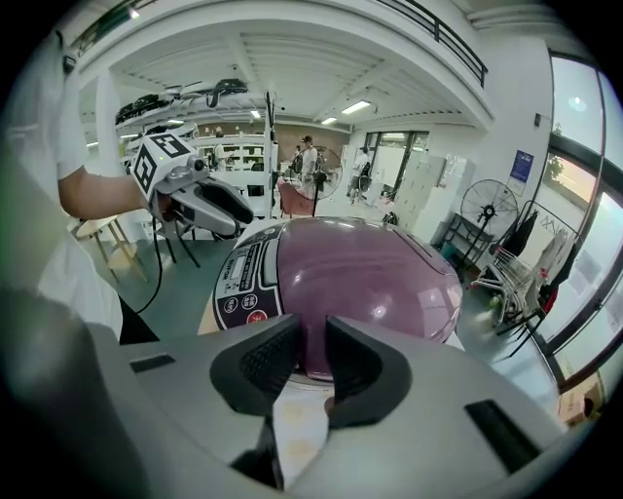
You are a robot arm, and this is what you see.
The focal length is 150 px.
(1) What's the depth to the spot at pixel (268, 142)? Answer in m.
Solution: 1.231
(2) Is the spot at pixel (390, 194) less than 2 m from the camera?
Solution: no
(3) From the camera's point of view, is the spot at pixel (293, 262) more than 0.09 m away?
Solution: yes
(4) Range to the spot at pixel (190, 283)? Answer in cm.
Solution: 121.4
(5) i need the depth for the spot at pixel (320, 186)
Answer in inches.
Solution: 79.7
